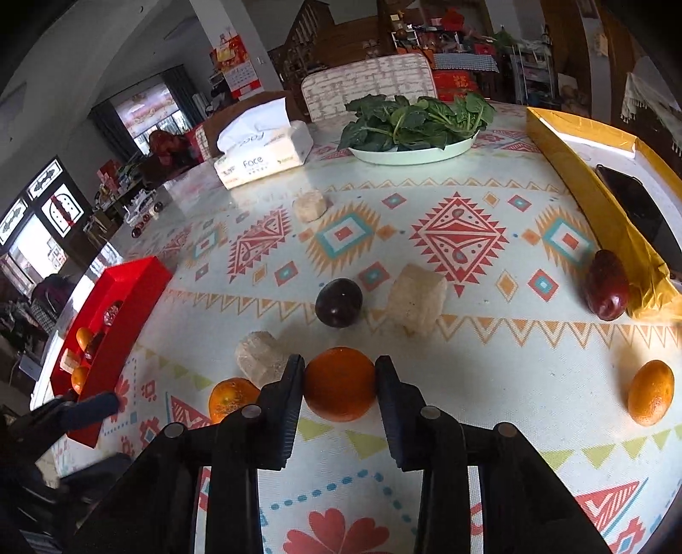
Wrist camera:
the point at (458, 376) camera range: 12 cm.
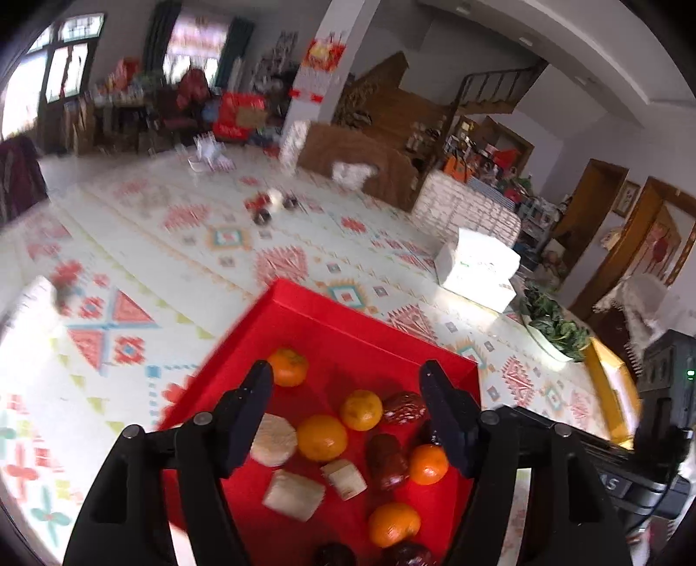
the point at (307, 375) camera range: 23 cm.
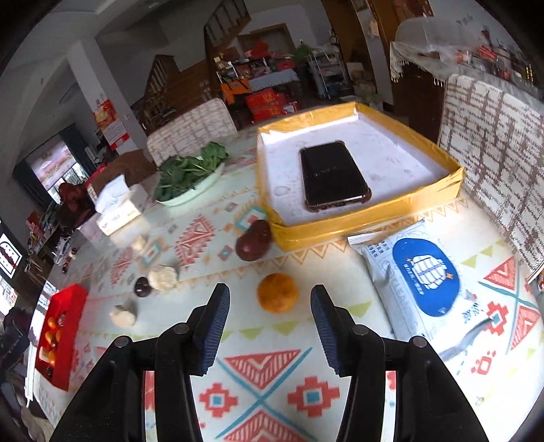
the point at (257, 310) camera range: 18 cm.
